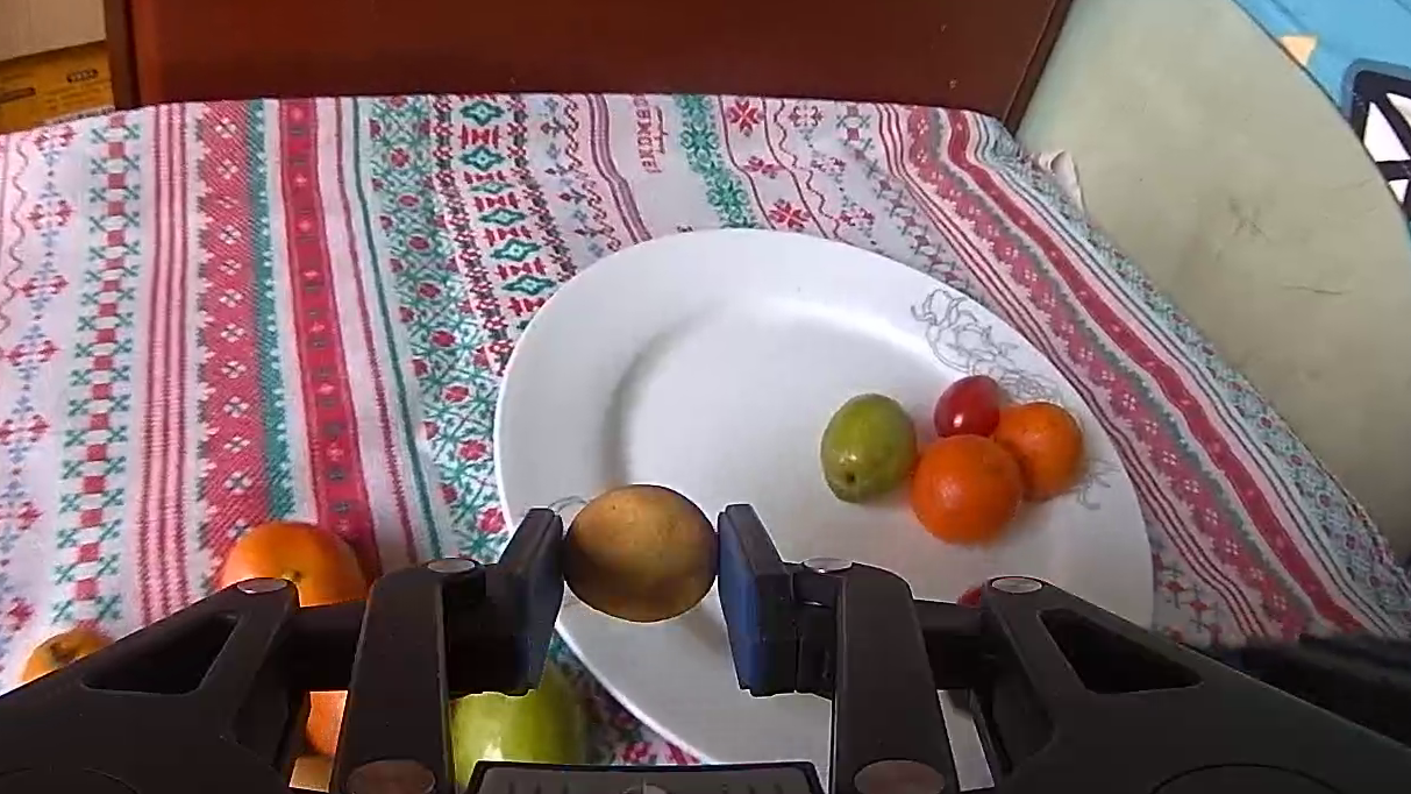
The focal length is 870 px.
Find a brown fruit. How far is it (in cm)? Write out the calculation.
Location: (641, 551)
Edge pixels: (641, 486), (641, 622)
Size in pixels = 622 - 486 = 136 px
Real size ≈ 2.5 cm
Depth = focal length · real size / size in pixels = 870 · 2.5 / 136 = 16.0 cm
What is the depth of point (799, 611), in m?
0.109
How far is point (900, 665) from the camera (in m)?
0.081
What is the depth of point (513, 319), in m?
0.266
